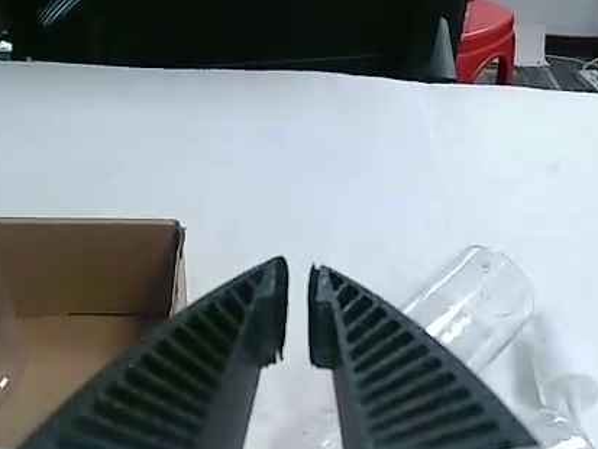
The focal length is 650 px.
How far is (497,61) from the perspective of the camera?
1.314 meters

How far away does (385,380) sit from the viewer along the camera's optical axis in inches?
3.85

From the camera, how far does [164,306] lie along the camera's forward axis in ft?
0.928

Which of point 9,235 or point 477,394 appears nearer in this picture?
point 477,394

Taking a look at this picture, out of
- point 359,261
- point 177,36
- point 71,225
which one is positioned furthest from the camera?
point 177,36

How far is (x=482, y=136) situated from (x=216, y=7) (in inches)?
10.79

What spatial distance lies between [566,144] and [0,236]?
0.328m

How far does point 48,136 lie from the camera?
0.407 m

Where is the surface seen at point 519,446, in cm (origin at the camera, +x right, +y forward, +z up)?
(2.8, 8.3, -2.8)

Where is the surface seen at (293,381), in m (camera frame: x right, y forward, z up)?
(-0.002, 0.269, -0.063)

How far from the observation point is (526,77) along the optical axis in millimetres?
1753

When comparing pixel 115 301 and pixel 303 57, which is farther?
pixel 303 57

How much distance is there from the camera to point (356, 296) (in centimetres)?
12.4

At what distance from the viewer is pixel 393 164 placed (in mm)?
389

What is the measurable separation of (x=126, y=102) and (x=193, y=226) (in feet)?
0.472

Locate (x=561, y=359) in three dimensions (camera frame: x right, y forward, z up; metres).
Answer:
(0.109, 0.271, -0.056)

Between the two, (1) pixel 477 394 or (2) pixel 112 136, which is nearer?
(1) pixel 477 394

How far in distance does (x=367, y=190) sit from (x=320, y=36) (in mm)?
268

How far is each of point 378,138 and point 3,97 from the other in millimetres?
252

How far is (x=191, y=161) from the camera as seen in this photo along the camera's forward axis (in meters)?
0.389

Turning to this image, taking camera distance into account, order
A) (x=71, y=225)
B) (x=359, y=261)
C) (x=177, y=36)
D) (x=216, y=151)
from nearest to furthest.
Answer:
(x=71, y=225) < (x=359, y=261) < (x=216, y=151) < (x=177, y=36)

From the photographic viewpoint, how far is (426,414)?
0.296 ft

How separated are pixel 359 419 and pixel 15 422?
20.1cm
